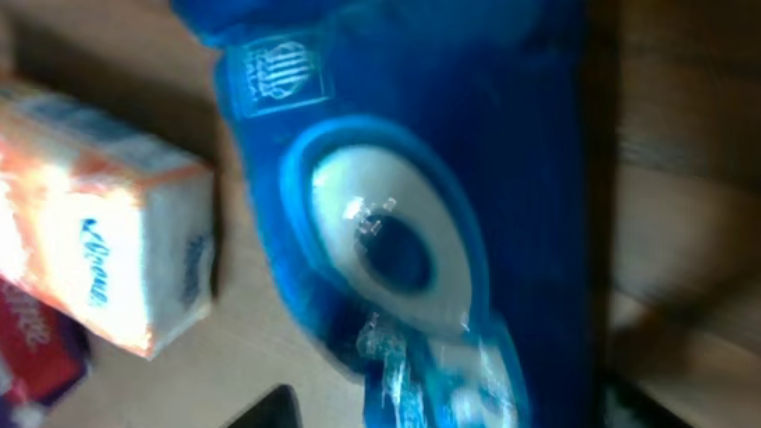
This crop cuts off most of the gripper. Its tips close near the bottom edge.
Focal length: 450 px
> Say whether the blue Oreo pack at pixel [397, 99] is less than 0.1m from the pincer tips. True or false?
True.
